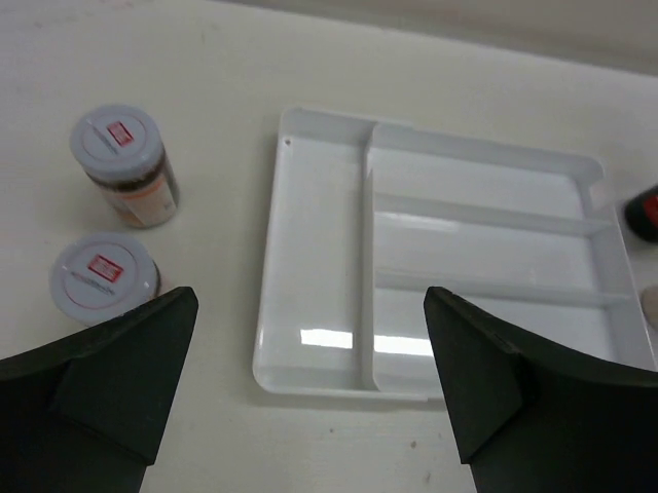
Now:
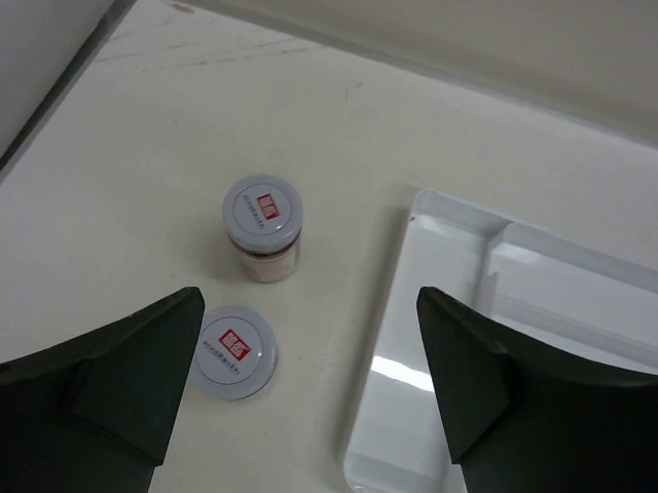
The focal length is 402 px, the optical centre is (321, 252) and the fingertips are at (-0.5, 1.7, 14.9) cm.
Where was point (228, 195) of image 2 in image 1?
[74, 130]
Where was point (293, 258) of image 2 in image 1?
[169, 193]
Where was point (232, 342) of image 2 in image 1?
[103, 266]
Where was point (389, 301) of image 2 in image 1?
[271, 216]
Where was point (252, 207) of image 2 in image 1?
[103, 137]
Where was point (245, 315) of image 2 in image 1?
[114, 239]
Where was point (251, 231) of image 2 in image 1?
[105, 160]
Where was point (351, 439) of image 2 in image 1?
[255, 350]
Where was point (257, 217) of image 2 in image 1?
[110, 146]
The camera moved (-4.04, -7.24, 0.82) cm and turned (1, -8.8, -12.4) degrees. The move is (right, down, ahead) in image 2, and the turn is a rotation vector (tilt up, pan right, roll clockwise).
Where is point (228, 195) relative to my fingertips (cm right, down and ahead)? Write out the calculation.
Match in image 1: (74, 130)
Lens distortion: small
Corrected for the turn = (74, 130) rotated by (-1, 8.8, 12.4) degrees = (181, 106)
Shift in y = 106 - 195 = -89 px
Pixels from centre = 106 - 252 = -146 px
Depth = (focal length * move down - pixels from centre * move ahead) / shift = (402 * (-7.24) - (-146) * 0.82) / (-89) = (-2910.48 - (-119.72)) / (-89) = -2790.76 / (-89) = 31.4 cm
Right of the camera = (x - centre x) * depth / focal length = (228 - 321) * 31.4 / 402 = -7.3 cm
Down from the camera = (y - centre y) * depth / focal length = (195 - 252) * 31.4 / 402 = -4.5 cm
Offset = (right, down, depth) - fingertips = (-7.3, -4.5, 31.4) - (-0.5, 1.7, 14.9) = (-6.8, -6.2, 16.5) cm
Between the fingers? no
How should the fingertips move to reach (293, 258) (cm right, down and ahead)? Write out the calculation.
Match in image 1: (169, 193)
Lens distortion: small
Corrected for the turn = (169, 193) rotated by (-1, 8.8, 12.4) degrees = (251, 179)
Shift in y = 179 - 258 = -79 px
Pixels from centre = 179 - 252 = -73 px
Depth = (focal length * move down - pixels from centre * move ahead) / shift = (402 * (-7.24) - (-73) * 0.82) / (-79) = (-2910.48 - (-59.86)) / (-79) = -2850.62 / (-79) = 36.1 cm
Right of the camera = (x - centre x) * depth / focal length = (293 - 321) * 36.1 / 402 = -2.5 cm
Down from the camera = (y - centre y) * depth / focal length = (258 - 252) * 36.1 / 402 = 0.5 cm
Offset = (right, down, depth) - fingertips = (-2.5, 0.5, 36.1) - (-0.5, 1.7, 14.9) = (-2.0, -1.2, 21.2) cm
Between the fingers? no
